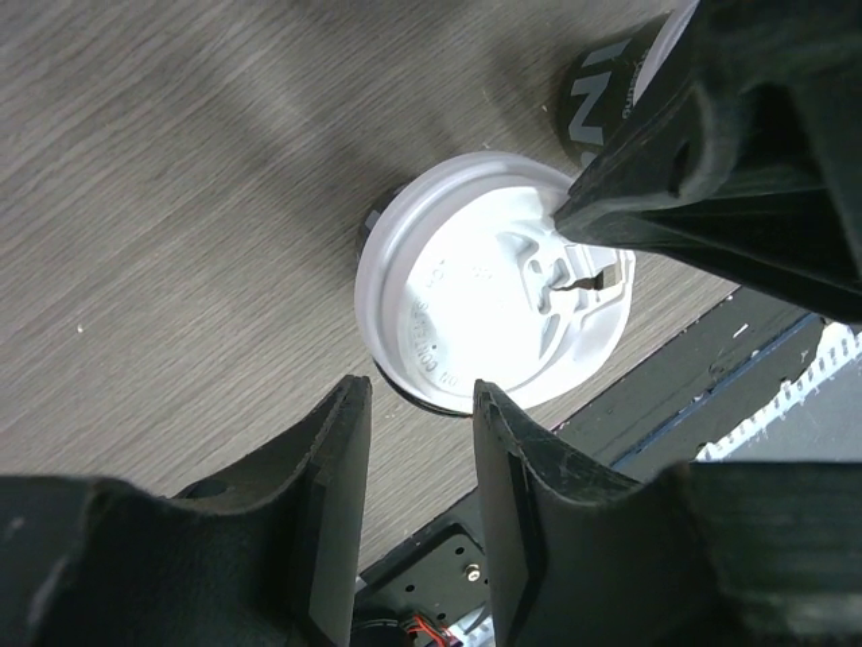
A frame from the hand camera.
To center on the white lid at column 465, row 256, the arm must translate right.
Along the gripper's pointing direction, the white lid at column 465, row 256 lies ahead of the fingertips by 1.2 inches.
